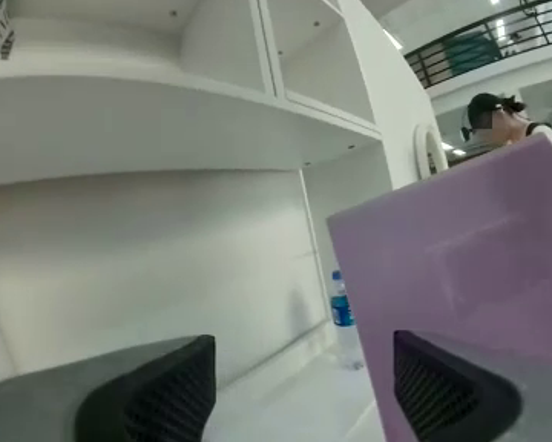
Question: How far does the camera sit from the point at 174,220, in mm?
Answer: Roughly 421 millimetres.

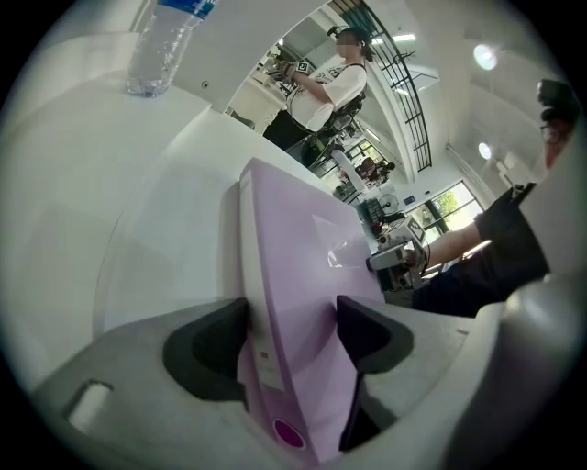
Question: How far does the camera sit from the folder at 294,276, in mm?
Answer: Roughly 96 millimetres.

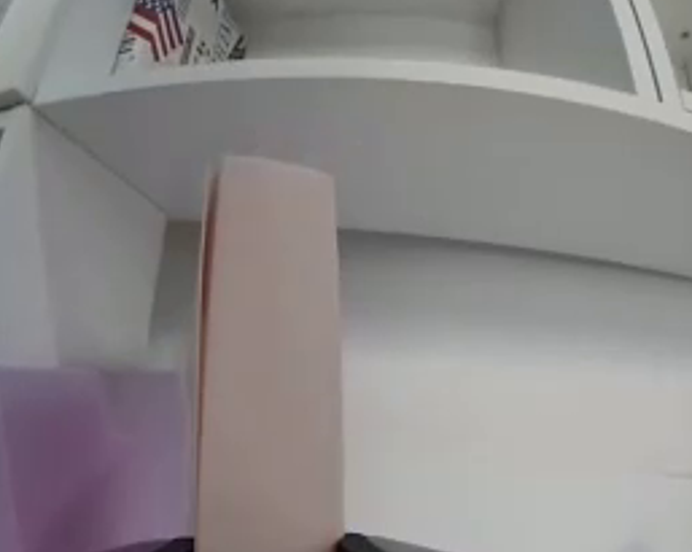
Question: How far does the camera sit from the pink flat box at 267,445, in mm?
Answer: Roughly 92 millimetres.

